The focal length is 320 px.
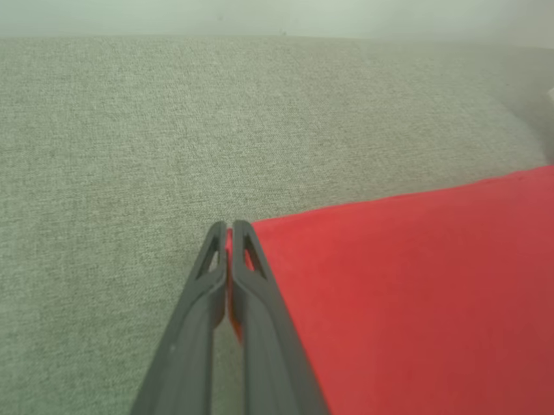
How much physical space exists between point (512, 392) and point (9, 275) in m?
0.210

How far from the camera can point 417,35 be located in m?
0.510

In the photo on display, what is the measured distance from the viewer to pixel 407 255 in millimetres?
163

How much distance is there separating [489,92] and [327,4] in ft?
0.728

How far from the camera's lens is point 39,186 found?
0.122 m

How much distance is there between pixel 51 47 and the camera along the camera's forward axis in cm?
18.3

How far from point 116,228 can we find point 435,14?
551 millimetres

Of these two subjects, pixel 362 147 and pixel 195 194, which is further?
pixel 362 147

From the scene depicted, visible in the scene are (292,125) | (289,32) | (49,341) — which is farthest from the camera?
(289,32)

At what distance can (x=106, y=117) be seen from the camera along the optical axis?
0.155 m

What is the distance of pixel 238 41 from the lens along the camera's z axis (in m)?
0.247

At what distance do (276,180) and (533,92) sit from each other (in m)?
0.319

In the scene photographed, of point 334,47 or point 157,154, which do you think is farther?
point 334,47

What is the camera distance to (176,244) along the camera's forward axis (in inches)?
5.01

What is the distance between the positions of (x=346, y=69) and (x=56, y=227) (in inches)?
9.29

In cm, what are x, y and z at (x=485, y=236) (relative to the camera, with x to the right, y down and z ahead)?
(11.3, 1.6, 18.8)

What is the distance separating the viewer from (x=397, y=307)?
0.477ft

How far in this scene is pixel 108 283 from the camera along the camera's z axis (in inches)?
4.32

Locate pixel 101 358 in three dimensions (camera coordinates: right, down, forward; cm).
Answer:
(-6.0, 5.2, 9.7)

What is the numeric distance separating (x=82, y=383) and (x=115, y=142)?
108mm

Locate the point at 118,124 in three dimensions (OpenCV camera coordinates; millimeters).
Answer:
(-82, -44, 155)

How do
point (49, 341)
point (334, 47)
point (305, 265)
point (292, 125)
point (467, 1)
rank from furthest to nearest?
1. point (467, 1)
2. point (334, 47)
3. point (292, 125)
4. point (305, 265)
5. point (49, 341)

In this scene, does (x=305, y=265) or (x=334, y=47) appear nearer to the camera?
(x=305, y=265)
